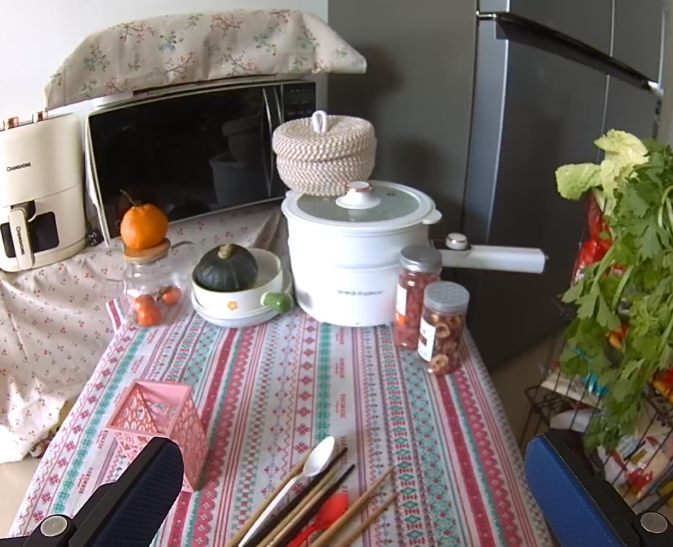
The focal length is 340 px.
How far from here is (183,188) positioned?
28.89 inches

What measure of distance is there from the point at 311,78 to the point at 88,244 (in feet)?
1.95

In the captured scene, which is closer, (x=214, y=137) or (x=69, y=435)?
(x=69, y=435)

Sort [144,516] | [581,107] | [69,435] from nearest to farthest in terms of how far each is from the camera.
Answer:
[144,516]
[69,435]
[581,107]

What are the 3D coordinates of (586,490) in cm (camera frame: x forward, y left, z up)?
(6.7, -5.6, -4.8)

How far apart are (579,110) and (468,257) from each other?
501 mm

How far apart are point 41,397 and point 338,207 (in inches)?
28.35

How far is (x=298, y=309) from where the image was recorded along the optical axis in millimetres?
693

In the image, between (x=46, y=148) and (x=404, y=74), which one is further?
(x=404, y=74)

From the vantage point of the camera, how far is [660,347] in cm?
26.0

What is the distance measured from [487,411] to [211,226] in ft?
2.13

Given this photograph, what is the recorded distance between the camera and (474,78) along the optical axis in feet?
2.13

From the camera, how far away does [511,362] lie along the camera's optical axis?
964mm

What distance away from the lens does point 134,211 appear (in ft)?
1.97

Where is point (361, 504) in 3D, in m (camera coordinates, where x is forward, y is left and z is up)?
(0.359, -0.024, -0.234)

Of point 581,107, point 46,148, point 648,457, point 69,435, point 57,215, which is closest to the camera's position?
point 648,457

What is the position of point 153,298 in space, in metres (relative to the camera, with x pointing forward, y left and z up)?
(0.680, 0.335, -0.040)

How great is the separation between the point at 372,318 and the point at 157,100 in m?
0.54

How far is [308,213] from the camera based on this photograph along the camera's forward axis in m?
0.59

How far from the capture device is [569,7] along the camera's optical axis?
1.946 feet

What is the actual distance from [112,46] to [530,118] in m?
0.76

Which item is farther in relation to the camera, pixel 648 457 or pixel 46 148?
pixel 46 148

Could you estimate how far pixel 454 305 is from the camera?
48.6cm
